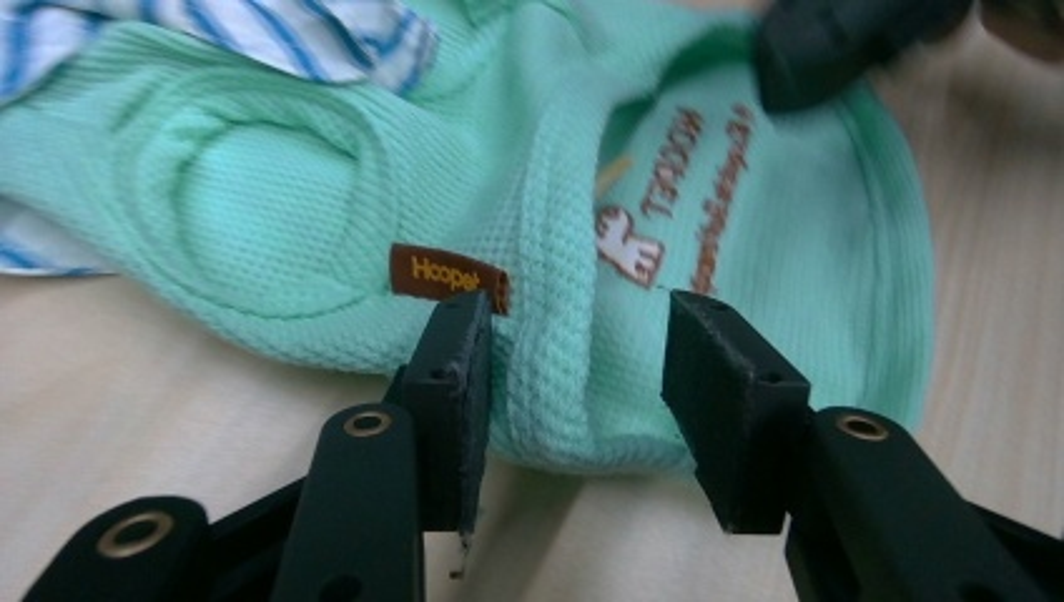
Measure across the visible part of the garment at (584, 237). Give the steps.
True size ≈ 21.2 cm
Edges: (84, 237), (929, 237)
Size in the image = 929 - 84 = 845 px
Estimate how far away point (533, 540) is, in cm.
11.6
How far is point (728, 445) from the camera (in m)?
0.07
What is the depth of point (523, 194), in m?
0.11
